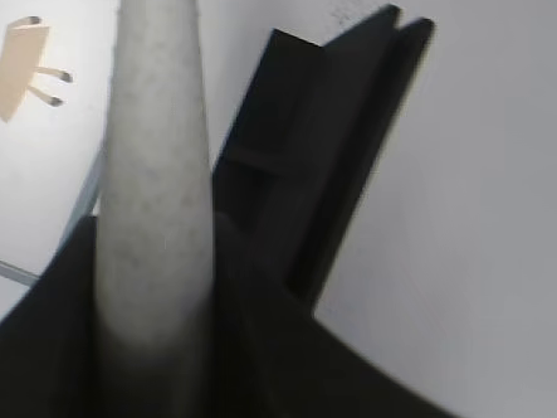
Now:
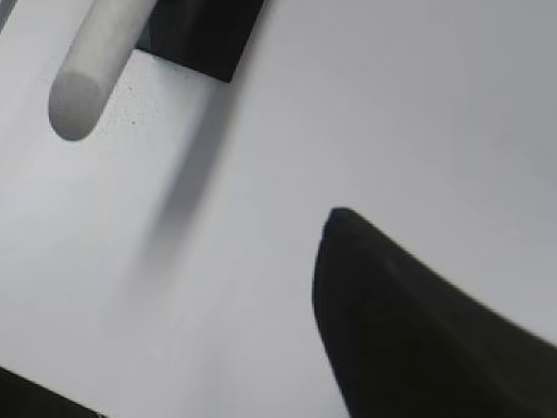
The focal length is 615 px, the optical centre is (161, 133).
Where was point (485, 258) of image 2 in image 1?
out of view
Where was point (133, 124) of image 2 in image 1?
hidden
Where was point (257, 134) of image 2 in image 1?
hidden
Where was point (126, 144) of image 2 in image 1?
hidden
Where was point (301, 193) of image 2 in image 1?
out of view
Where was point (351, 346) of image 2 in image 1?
on the gripper
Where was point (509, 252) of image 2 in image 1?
out of view
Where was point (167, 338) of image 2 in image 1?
out of view
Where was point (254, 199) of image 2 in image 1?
out of view
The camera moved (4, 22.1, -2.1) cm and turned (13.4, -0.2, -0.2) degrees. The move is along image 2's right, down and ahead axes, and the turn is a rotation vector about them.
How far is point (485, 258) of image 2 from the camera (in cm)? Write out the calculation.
Match in image 1: out of view, so can't triangulate
Estimated depth ≈ 32.4 cm
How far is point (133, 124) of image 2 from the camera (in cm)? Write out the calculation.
Match in image 1: hidden, so can't triangulate
Estimated depth ≈ 34.4 cm
